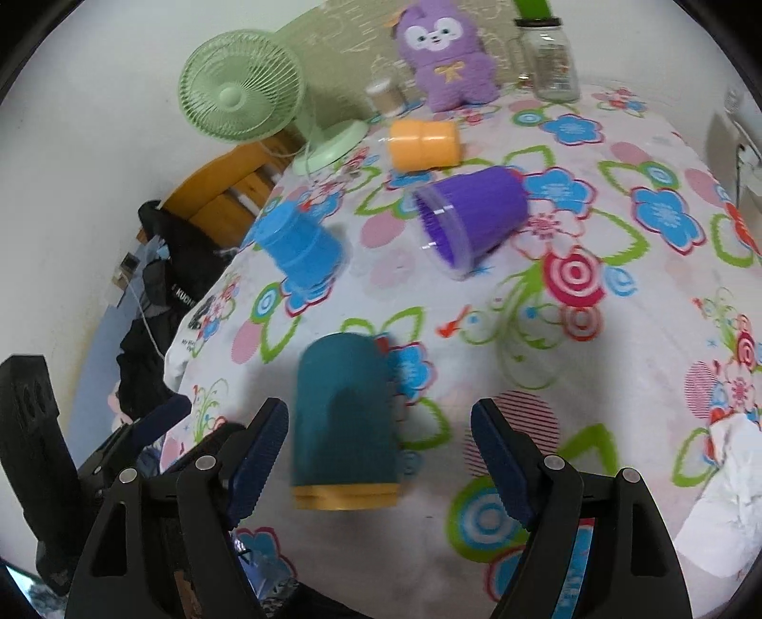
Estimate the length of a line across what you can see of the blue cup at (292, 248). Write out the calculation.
Physical span ≈ 5.7 cm
Edge pixels: (275, 264), (320, 225)
Span in the image = sqrt((320 - 275)^2 + (264 - 225)^2) = 60 px
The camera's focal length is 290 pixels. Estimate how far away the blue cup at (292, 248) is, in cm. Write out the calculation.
Distance from the camera = focal length * physical span / span in the image = 290 * 5.7 / 60 = 27.6 cm
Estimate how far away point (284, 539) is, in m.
0.181
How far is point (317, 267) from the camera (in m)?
0.275
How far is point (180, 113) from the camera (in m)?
0.480
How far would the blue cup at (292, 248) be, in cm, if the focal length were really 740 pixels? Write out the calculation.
Distance from the camera = focal length * physical span / span in the image = 740 * 5.7 / 60 = 70.3 cm
